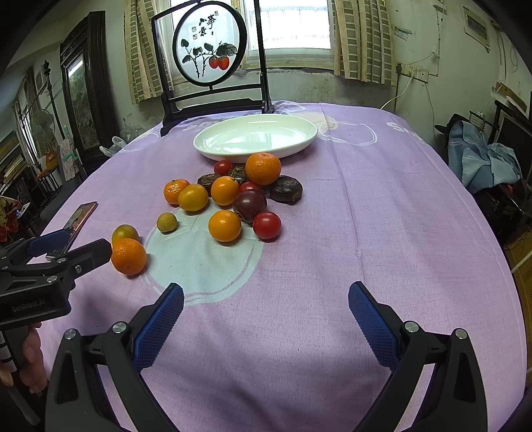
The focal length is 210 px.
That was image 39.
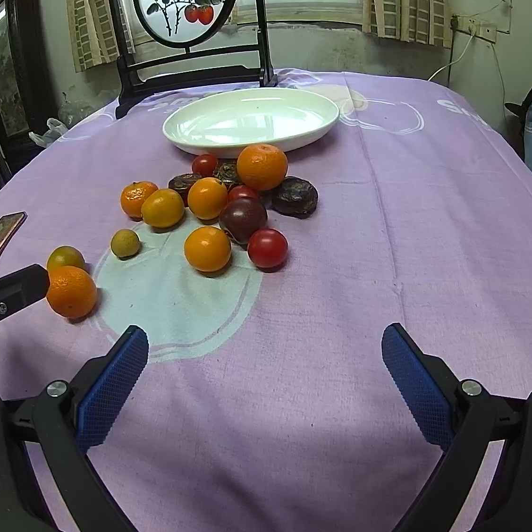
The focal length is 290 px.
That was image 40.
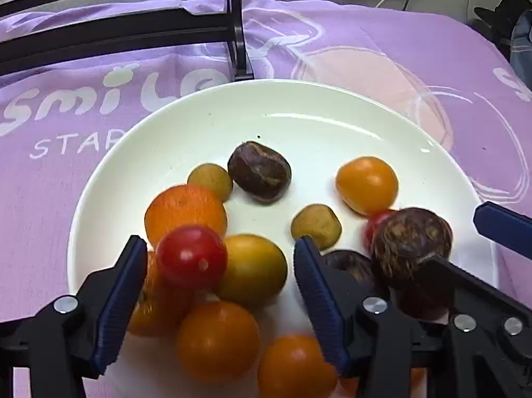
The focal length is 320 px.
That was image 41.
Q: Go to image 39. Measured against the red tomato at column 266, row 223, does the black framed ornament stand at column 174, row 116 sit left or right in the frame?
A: left
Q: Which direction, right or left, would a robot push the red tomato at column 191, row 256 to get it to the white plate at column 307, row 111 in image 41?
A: right
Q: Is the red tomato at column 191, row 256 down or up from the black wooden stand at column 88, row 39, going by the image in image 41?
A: down
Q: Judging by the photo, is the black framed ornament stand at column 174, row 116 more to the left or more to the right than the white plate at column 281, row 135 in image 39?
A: left
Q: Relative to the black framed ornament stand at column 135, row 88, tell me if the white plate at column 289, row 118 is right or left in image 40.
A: right
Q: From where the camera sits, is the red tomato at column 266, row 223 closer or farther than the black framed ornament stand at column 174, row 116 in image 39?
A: closer
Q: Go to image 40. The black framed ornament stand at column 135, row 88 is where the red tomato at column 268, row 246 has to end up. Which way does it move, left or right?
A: left
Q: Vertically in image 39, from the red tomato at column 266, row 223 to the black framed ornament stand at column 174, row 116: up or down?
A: up
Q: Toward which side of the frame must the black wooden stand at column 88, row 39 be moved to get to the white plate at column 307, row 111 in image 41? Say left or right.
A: right
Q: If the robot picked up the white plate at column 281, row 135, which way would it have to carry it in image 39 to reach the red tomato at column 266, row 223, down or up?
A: down
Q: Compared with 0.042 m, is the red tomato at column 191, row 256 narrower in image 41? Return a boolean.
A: True
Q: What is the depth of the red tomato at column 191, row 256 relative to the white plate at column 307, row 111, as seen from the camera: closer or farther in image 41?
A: closer
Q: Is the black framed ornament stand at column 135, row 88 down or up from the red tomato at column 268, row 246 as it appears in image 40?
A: up
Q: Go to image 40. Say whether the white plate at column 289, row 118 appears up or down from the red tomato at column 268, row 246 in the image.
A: up
